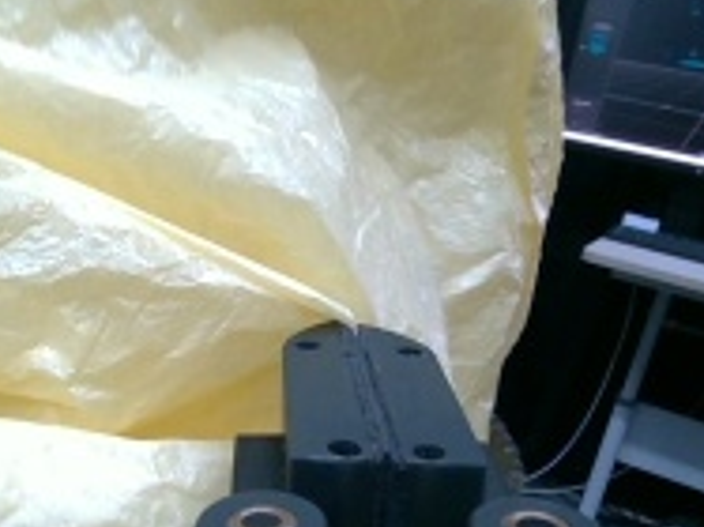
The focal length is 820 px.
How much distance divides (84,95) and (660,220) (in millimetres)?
1829

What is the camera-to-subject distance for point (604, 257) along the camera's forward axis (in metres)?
1.472

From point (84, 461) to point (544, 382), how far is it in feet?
6.758

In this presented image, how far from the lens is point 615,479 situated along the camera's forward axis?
80.72 inches

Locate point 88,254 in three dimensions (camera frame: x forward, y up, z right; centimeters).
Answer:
(11.0, 0.1, -3.6)

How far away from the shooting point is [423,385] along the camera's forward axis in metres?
0.093

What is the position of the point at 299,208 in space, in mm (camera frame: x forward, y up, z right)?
(125, 8, -8)

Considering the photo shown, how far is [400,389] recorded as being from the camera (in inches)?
3.63

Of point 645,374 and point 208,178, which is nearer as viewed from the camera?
point 208,178

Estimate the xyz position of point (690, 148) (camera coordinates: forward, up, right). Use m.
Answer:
(1.710, 0.223, 0.666)

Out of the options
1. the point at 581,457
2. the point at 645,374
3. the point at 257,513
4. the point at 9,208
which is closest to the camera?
the point at 257,513

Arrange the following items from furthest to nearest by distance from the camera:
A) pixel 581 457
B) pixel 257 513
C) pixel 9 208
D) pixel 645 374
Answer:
1. pixel 581 457
2. pixel 645 374
3. pixel 9 208
4. pixel 257 513

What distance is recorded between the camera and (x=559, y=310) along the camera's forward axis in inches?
80.88

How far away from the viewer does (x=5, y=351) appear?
11.0cm

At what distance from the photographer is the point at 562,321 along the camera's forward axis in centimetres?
205.0

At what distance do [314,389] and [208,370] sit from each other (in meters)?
0.035

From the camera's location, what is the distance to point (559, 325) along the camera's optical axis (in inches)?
80.85

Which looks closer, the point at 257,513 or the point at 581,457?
the point at 257,513

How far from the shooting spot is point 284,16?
0.160 metres

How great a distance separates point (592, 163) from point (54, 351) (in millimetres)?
2007

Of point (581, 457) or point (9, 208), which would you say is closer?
point (9, 208)

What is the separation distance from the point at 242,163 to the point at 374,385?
0.152ft

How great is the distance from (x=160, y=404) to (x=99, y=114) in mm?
44
